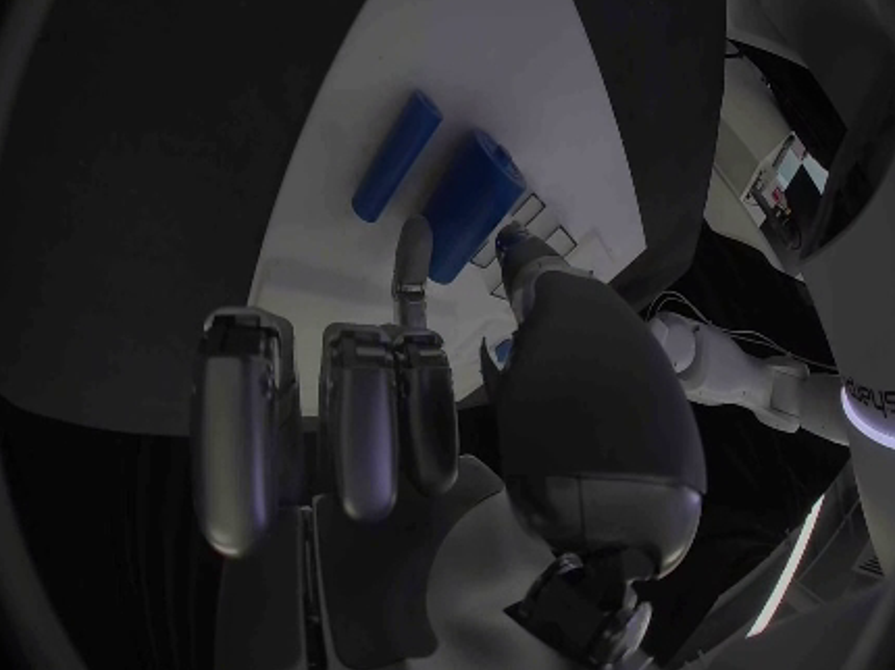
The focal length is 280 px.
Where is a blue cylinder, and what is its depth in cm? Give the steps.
Pixel: (481, 184)
Opposite edges: (435, 188), (492, 230)
Apparent size = √((492 - 435)² + (230 - 188)²) = 71 px
Actual size ≈ 3.1 cm
Distance = focal length × actual size / apparent size = 280 × 3.1 / 71 = 12.2 cm
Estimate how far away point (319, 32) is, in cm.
7.3
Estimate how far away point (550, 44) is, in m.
0.104
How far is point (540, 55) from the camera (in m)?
0.107
